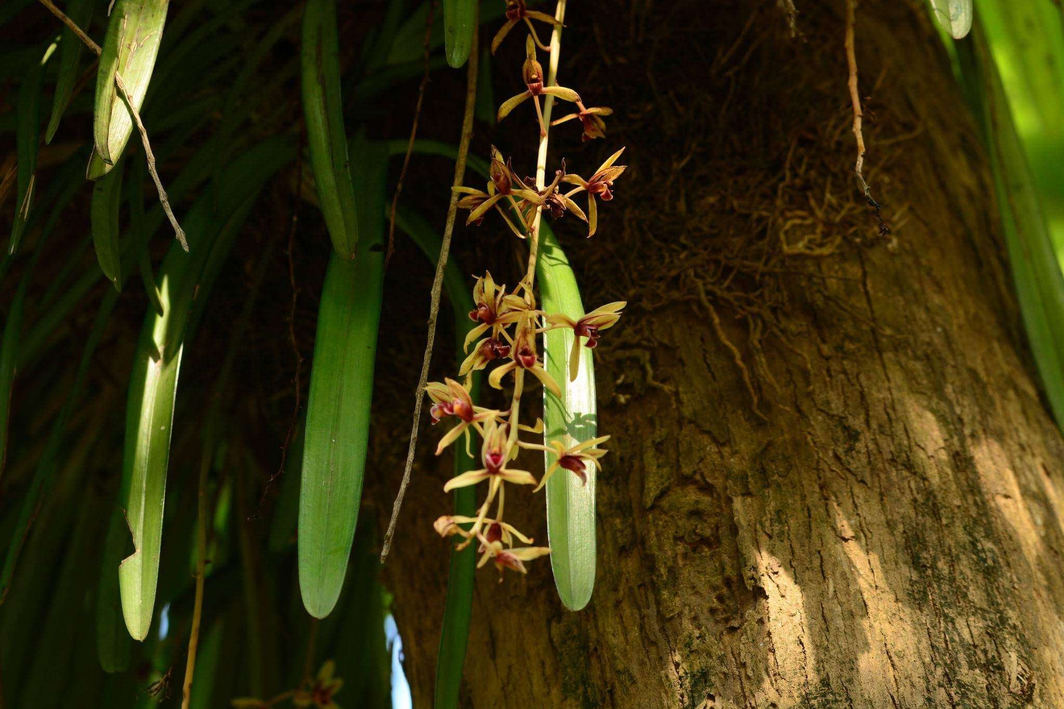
What distance separates the thin hanging root at [436, 290] from the camera? Roughly is fine. Say it as you would aloud. twenty-four inches
Identify whichever of the green strap-shaped leaf at [165, 369] and the point at [958, 223] lies farther from the camera. the point at [958, 223]
Of the point at [809, 128] and the point at [346, 388], which has the smaller depth? the point at [346, 388]
How far does the camera sit from the point at [724, 132]? Roughly is fine. Say it as you would aloud. thirty-three inches
Using depth, how far is the green strap-shaped leaf at [165, 369] from the thin hanging root at [436, 290]? Roughly is fine. Say it as you would aloud. seven inches
If I drew a straight line from the point at [346, 388] to the point at [809, 128], how long would it be? Roughly is fine. Say it as you would aloud. fifteen inches
